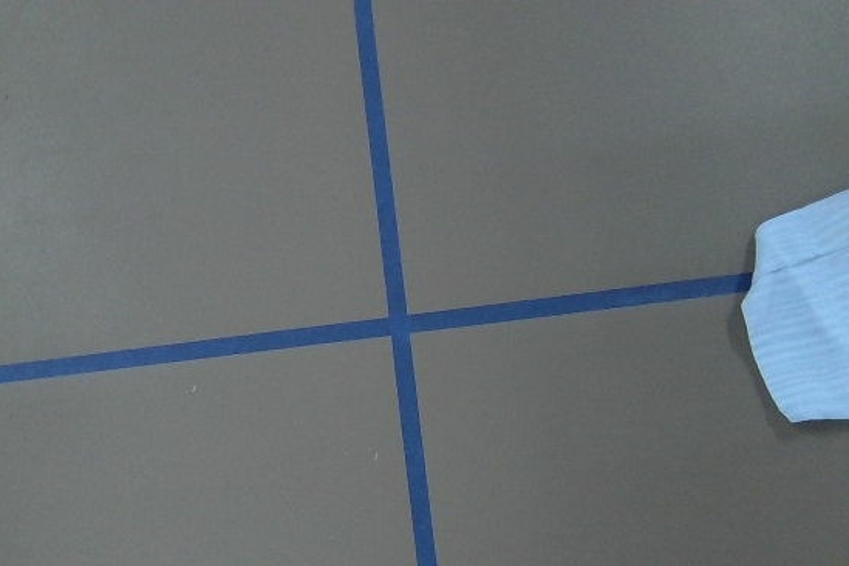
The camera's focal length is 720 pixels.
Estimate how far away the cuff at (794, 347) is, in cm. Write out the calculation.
Real size ≈ 11.0 cm
Edge pixels: (794, 211), (794, 422)
Size in the image = 422 − 211 = 211 px
Distance = focal length × real size / size in the image = 720 × 11.0 / 211 = 37.5 cm
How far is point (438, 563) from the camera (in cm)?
37.2
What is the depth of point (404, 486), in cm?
37.7
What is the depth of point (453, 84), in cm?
39.6
